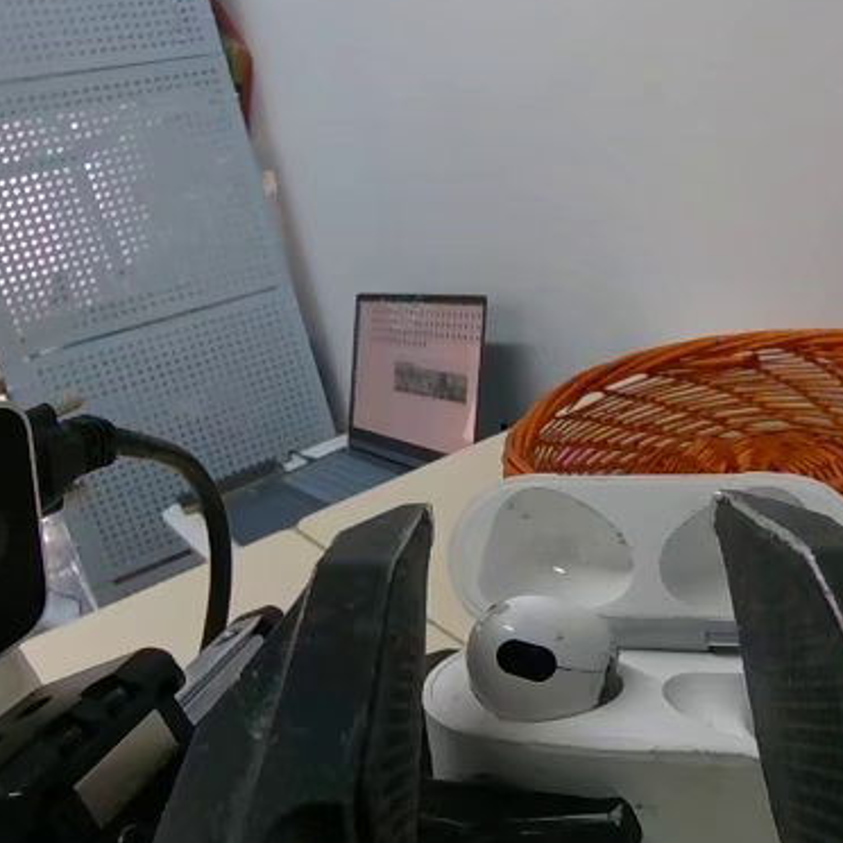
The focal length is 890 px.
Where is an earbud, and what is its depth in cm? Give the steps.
Pixel: (540, 653)
Opposite edges: (467, 658), (615, 658)
Span in the image = 615 - 467 = 148 px
Physical span ~ 1.9 cm
Distance from the camera = focal length * physical span / span in the image = 890 * 1.9 / 148 = 11.4 cm
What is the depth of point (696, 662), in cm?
11.9
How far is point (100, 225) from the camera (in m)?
1.231
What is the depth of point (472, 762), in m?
0.116
